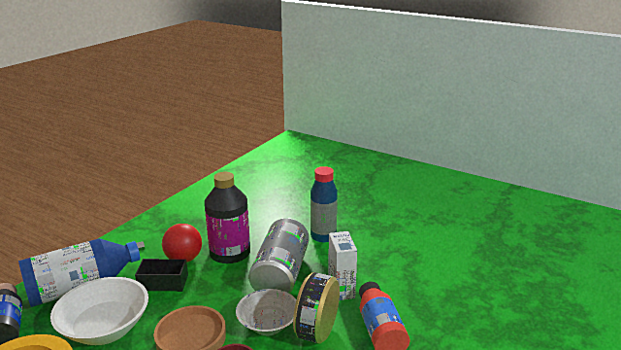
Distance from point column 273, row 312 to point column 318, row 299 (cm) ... 11
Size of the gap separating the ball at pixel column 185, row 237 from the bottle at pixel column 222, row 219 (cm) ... 1
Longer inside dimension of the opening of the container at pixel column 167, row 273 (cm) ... 6
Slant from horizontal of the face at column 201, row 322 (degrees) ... 0
